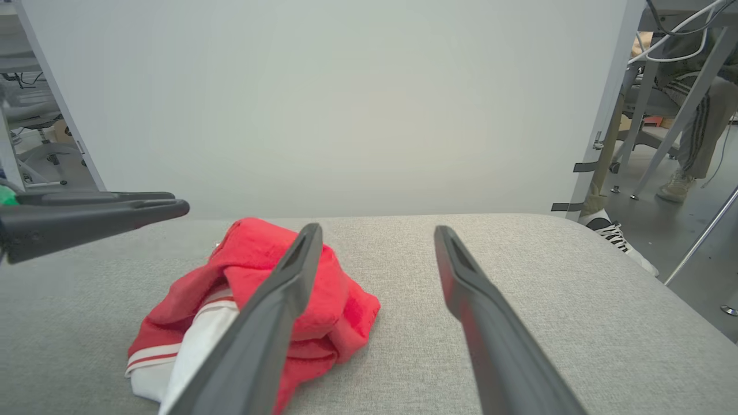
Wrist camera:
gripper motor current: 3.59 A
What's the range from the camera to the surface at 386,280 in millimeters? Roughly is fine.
roughly 314 mm

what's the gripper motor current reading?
The gripper motor current reads 3.59 A.

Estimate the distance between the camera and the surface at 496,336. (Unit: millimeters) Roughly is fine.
roughly 65 mm

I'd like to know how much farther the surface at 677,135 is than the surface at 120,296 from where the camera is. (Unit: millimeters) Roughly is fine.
roughly 804 mm

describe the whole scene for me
A crumpled red and white piece of fabric lies on a light grey, speckled surface, with dark gripper fingers reaching in from the bottom and another dark gripper-like part coming in from the left. A plain white panel stands behind the surface. Past its edges you can see an office or lab area with a chair, table legs, cables and part of a person's legs.

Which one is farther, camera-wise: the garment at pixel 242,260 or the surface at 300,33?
the surface at 300,33

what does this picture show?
A wrist-camera view of dark gripper fingers in front of a crumpled red and white cloth on a light grey surface, with a white panel behind.

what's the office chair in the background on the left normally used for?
It's used for sitting on, usually at a desk.

